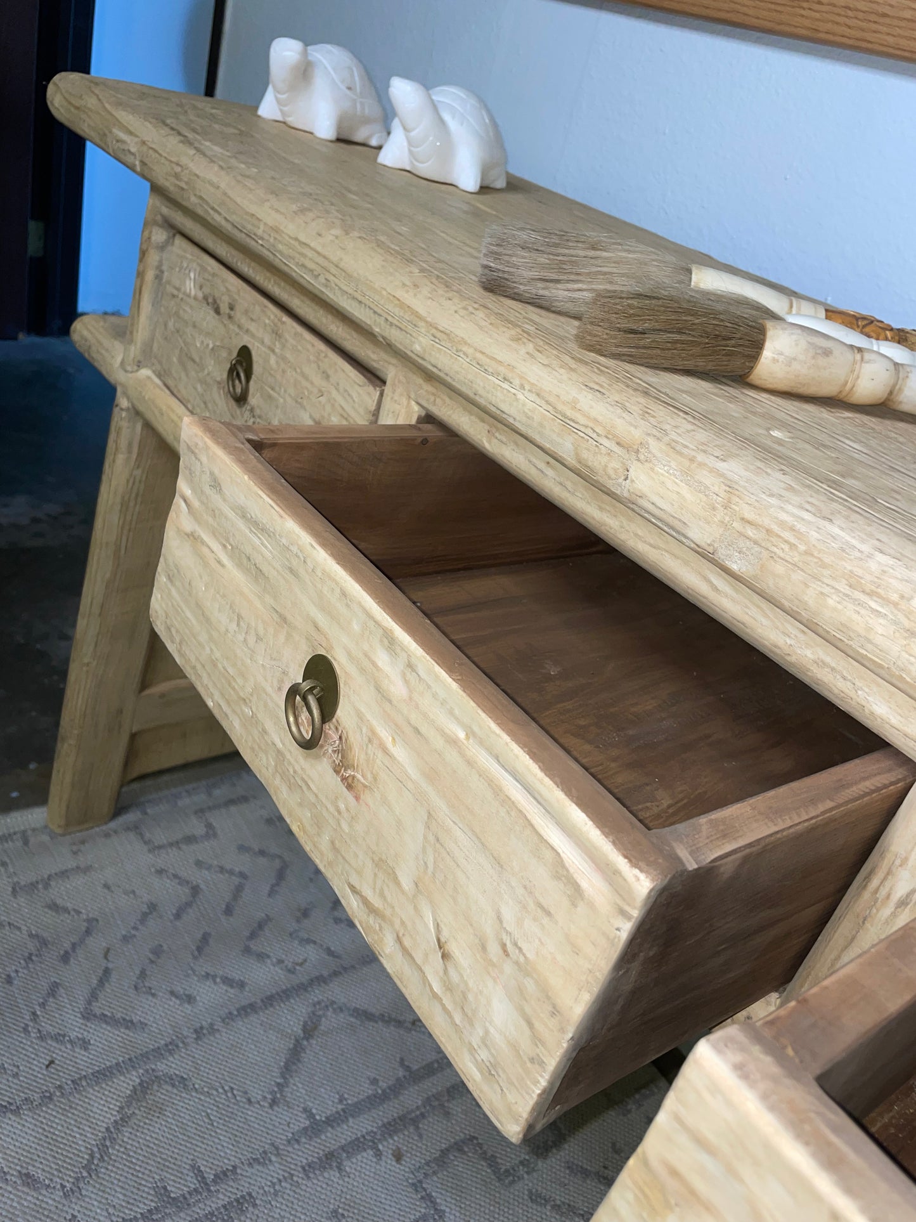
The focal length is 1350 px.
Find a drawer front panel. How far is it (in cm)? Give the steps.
Position in the image: (400, 779)
Endpoints: (186, 427), (572, 1037)
Apparent span = √((572 - 186)² + (1037 - 427)²) = 722 px
Actual span ≈ 39.9 cm
Distance from the camera = focal length × actual span / apparent span = 1350 × 39.9 / 722 = 74.6 cm
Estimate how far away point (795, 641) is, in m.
0.72
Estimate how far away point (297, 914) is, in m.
1.66
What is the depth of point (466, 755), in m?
0.70
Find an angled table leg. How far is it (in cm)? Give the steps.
Position in the image: (110, 624)
Endpoints: (77, 830), (139, 416)
Apparent span = √((139 - 77)² + (830 - 416)²) = 419 px
Actual span ≈ 47.3 cm
Distance from the camera = focal length × actual span / apparent span = 1350 × 47.3 / 419 = 152.4 cm
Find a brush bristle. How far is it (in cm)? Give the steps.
Position in the image: (572, 267)
Endpoints: (482, 264), (689, 271)
Apparent span = √((689 - 482)² + (271 - 264)²) = 207 px
Actual span ≈ 13.7 cm
Distance from the camera = focal length × actual span / apparent span = 1350 × 13.7 / 207 = 89.3 cm
